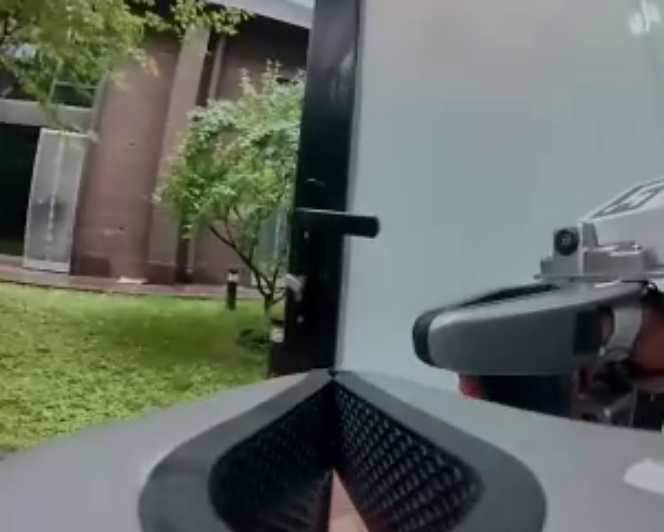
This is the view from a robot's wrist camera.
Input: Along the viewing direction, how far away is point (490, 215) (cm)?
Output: 44.7 cm
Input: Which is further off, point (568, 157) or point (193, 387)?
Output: point (193, 387)
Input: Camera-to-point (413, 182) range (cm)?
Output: 49.8 cm
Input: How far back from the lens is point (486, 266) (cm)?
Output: 45.4 cm
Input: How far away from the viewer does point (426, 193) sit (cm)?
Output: 49.0 cm
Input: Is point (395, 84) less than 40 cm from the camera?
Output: nope
